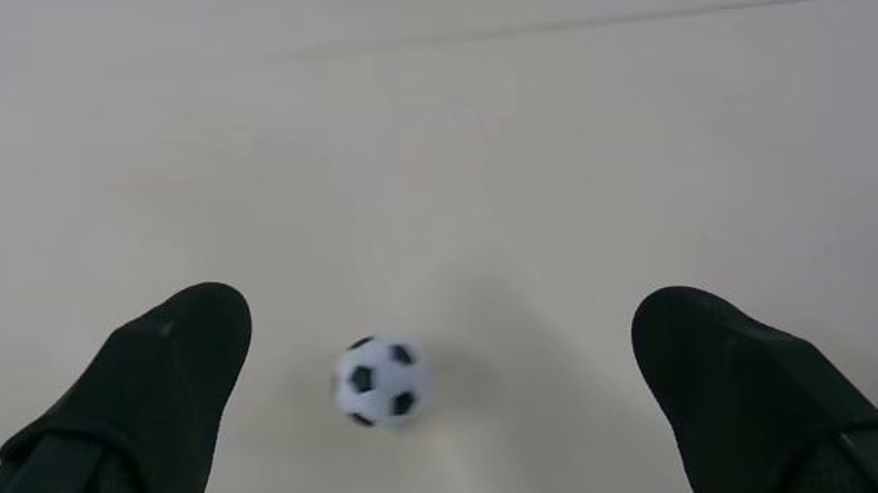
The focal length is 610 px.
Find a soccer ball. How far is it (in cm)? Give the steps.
Pixel: (381, 373)
Edge pixels: (333, 382), (425, 382)
Apparent span = 425 - 333 = 92 px
Actual span ≈ 2.2 cm
Depth = focal length × actual span / apparent span = 610 × 2.2 / 92 = 14.6 cm
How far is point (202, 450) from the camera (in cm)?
8.1
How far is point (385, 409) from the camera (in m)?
0.139
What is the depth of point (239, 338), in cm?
10.0
